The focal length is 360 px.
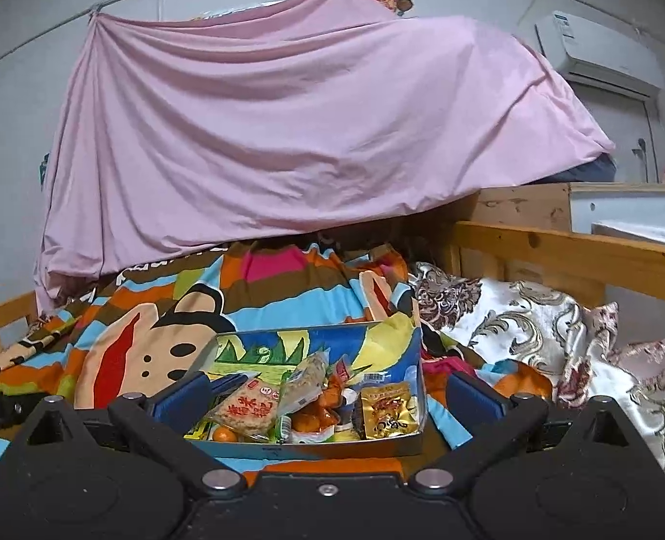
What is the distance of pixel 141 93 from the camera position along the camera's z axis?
88.7 cm

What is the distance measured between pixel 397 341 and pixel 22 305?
921 millimetres

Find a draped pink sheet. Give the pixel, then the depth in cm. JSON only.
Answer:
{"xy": [300, 137], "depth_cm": 77.5}

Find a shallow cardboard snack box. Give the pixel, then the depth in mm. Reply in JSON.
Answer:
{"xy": [402, 341], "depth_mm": 534}

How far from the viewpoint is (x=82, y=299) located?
77.7 cm

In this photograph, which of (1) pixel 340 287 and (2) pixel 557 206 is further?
(1) pixel 340 287

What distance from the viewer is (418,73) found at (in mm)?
706

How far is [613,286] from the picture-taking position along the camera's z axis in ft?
1.137

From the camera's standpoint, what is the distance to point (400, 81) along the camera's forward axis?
717 mm

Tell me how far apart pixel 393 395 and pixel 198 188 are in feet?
2.250

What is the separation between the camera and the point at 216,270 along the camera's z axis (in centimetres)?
73.4

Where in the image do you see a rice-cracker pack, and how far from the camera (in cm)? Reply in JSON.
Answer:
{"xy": [247, 406], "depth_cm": 42.7}

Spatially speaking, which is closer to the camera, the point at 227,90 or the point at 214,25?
the point at 227,90

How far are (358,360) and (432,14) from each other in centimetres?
129.8

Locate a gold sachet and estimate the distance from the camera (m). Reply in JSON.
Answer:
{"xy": [390, 416], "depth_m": 0.386}

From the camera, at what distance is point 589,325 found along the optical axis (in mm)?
332

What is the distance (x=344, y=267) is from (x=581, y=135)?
23.94 inches

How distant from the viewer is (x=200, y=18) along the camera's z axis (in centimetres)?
101.9

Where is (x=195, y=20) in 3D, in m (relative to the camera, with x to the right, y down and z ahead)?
(-0.453, -0.847, 0.944)

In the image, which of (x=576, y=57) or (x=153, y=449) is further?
(x=576, y=57)

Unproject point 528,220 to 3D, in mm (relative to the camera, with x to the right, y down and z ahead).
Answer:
(332, -86, 551)
